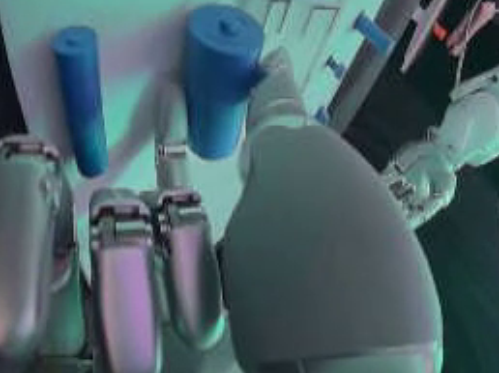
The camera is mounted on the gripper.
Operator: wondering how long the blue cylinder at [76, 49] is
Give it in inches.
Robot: around 1.9 in
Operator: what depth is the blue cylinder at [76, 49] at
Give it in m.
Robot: around 0.068 m
